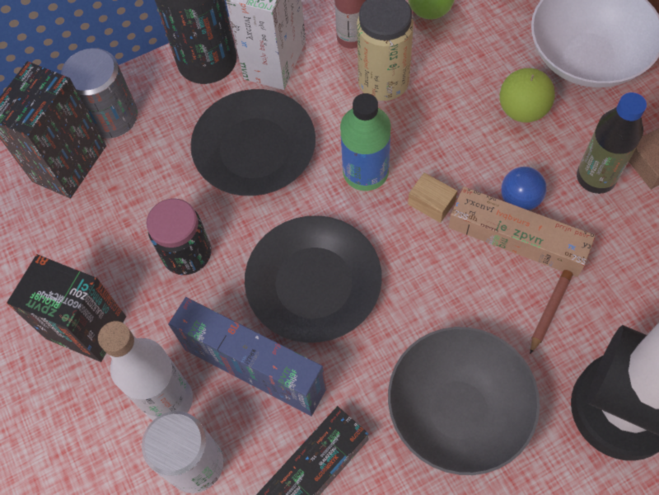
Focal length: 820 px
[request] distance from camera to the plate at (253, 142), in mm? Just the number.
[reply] 1128
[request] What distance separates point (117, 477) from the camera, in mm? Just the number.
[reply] 948
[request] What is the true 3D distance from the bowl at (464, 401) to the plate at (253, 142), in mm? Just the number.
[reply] 447
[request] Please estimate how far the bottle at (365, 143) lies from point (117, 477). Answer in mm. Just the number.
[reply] 485
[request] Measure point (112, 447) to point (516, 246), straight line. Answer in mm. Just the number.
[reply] 544
